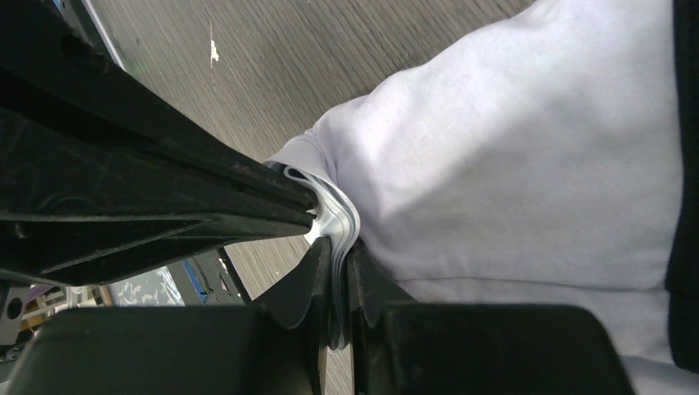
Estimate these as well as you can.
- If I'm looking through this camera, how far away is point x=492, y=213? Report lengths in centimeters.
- 10.7 cm
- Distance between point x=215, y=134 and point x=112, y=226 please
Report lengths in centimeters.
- 12.6 cm
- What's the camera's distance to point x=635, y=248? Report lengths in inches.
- 3.4 in
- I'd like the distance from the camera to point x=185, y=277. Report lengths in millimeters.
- 305 mm
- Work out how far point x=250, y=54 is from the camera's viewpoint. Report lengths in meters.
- 0.174 m
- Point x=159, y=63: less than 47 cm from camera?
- yes
